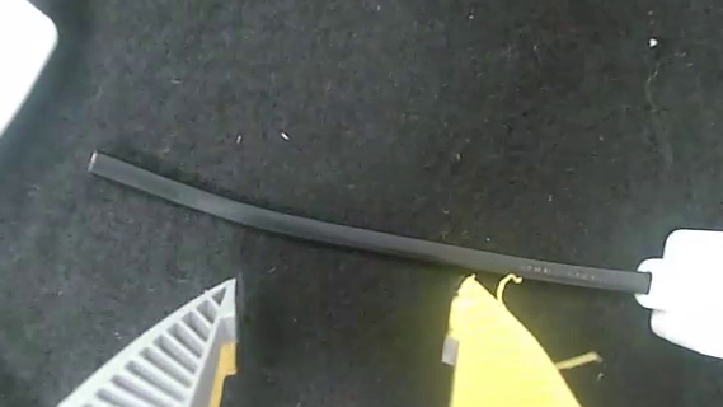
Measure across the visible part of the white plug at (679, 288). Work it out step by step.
Actual span ≈ 2.8 cm
Edge pixels: (679, 229), (679, 345)
Span in pixels = 345 - 229 = 116 px
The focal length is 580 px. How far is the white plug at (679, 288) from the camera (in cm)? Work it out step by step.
Distance = focal length · actual span / span in pixels = 580 · 2.8 / 116 = 14.0 cm
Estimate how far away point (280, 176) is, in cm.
13.4
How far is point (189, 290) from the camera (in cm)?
13.4
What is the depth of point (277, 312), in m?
0.137
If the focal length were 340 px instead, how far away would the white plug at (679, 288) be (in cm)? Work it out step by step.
Distance = focal length · actual span / span in pixels = 340 · 2.8 / 116 = 8.2 cm
